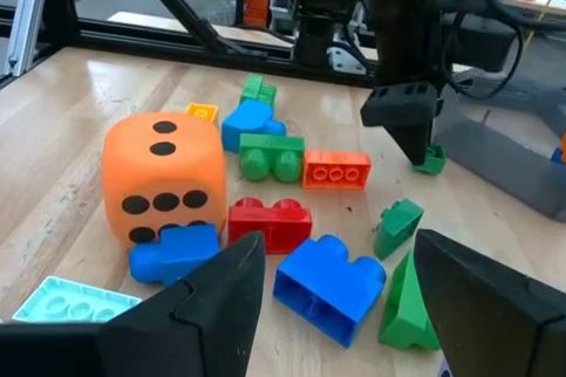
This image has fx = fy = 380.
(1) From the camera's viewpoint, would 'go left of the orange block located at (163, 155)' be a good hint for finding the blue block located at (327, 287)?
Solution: no
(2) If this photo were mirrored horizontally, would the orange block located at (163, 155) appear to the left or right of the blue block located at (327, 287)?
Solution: right
